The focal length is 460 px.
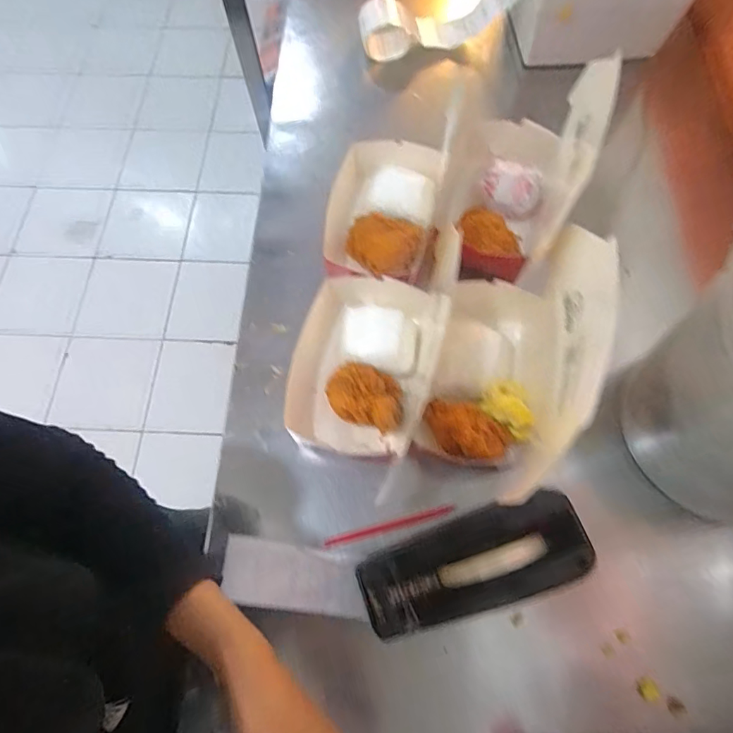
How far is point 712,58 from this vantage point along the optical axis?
753mm

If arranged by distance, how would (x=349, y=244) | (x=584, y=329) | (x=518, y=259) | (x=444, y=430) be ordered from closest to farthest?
(x=584, y=329)
(x=444, y=430)
(x=518, y=259)
(x=349, y=244)

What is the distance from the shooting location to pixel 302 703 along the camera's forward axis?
0.985ft

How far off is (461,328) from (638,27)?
1.942 ft

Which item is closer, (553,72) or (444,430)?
(444,430)

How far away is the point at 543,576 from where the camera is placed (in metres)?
0.383

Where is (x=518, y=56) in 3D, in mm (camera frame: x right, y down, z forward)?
(240, -490, 732)

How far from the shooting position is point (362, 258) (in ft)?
1.918

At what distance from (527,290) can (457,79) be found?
1.548 ft

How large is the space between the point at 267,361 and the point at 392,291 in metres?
0.168

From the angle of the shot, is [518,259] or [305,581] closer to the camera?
[305,581]

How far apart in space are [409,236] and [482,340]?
6.44 inches

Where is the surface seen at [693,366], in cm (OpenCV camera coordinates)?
(29.0, 0.0, 41.1)

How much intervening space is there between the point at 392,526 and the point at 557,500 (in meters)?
0.164

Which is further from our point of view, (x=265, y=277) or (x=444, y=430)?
(x=265, y=277)

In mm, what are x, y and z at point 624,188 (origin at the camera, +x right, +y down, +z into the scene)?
(504, -348, 906)

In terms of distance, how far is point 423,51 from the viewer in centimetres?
75.6

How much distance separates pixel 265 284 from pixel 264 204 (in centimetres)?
12.2

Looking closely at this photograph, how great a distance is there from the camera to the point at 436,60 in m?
0.761

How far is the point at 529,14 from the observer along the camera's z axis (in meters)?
0.719

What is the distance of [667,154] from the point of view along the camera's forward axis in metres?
0.837

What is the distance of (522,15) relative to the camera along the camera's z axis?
2.390ft

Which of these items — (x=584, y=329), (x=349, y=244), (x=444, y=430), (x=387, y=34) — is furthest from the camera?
(x=387, y=34)
